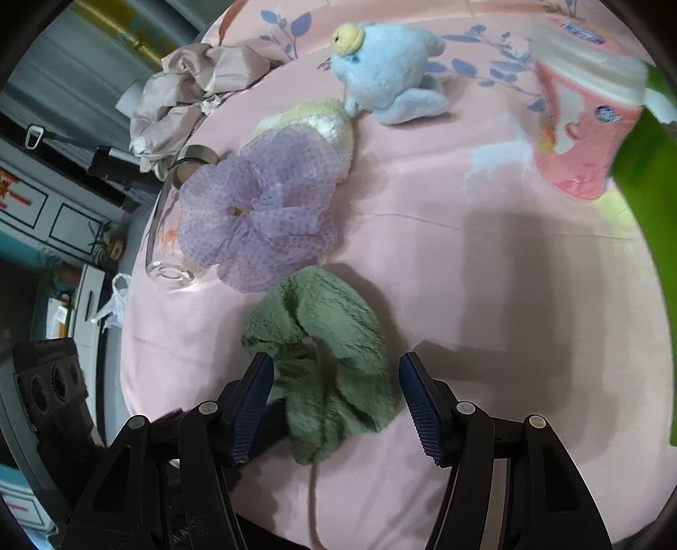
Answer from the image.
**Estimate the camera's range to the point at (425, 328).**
12.8 centimetres.

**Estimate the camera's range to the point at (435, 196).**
14.7 centimetres.

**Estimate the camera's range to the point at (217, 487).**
4.4 centimetres.

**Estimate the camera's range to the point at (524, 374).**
9.7 centimetres.

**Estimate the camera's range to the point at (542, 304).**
10.2 centimetres.

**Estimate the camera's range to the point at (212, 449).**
6.1 centimetres.

